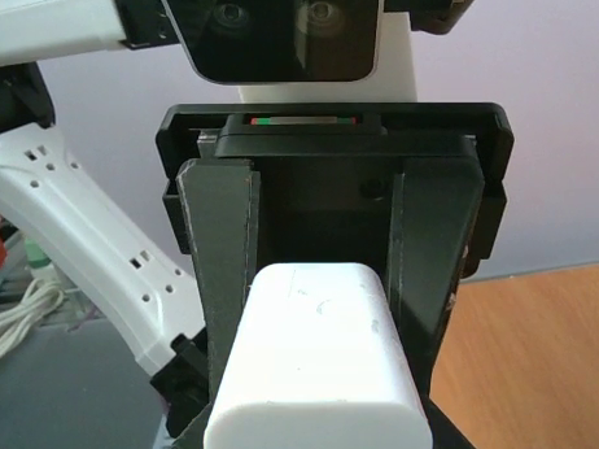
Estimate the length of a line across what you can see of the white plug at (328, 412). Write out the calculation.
Actual span ~ 2.6 cm
Edge pixels: (211, 412), (423, 412)
Span in the image = 423 - 211 = 212 px
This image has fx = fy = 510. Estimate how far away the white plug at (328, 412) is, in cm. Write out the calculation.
Distance = focal length * actual span / span in the image = 510 * 2.6 / 212 = 6.3 cm
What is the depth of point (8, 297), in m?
0.720
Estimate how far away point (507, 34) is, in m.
0.564
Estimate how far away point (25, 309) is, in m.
0.662
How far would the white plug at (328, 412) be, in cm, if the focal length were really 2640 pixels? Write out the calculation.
Distance = focal length * actual span / span in the image = 2640 * 2.6 / 212 = 32.4 cm
